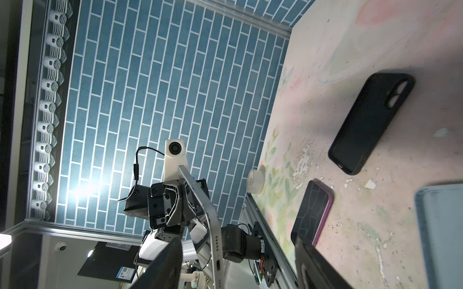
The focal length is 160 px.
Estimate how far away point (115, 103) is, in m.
0.671
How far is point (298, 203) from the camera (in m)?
0.401
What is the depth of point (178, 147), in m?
0.279
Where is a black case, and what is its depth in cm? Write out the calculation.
Pixel: (370, 115)
Edge pixels: (351, 107), (385, 129)
Apparent size = √((385 - 351)² + (129 - 107)²) = 40 px
Physical size ≈ 6.9 cm
Depth = focal length · physical size / apparent size = 160 · 6.9 / 40 = 27.6 cm
